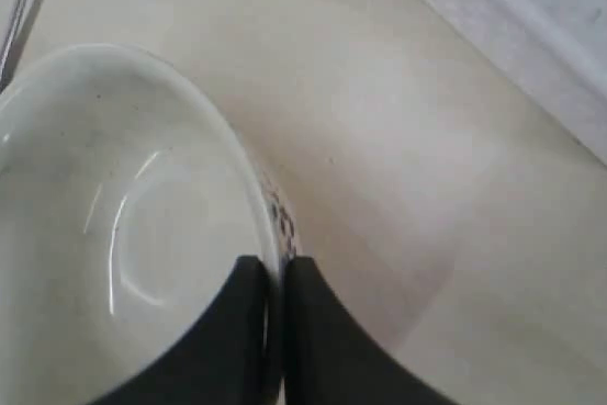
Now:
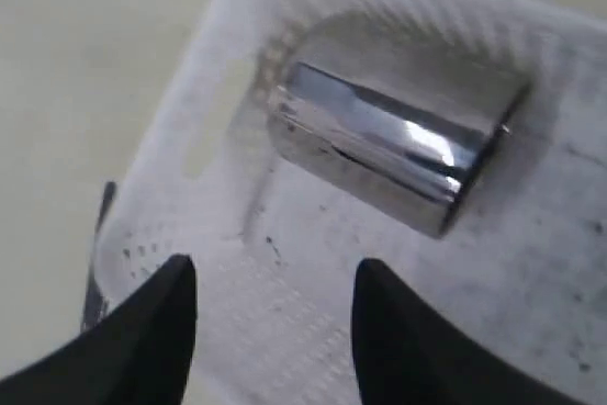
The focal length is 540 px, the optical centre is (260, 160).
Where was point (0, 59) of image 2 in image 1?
out of view
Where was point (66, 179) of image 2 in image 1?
out of view
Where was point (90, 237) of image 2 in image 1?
out of view
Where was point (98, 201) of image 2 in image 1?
out of view
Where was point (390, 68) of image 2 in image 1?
out of view
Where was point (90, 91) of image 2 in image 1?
out of view
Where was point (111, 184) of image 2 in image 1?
out of view
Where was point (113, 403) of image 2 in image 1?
on the gripper
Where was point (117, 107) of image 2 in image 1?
out of view
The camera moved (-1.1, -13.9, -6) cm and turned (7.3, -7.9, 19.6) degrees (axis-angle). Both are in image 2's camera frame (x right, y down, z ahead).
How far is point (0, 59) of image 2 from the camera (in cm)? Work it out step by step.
In image 1: out of view, so can't triangulate
Depth ~ 37.0 cm
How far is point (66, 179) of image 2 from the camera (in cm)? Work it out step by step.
In image 1: out of view, so can't triangulate
Depth ~ 33.8 cm
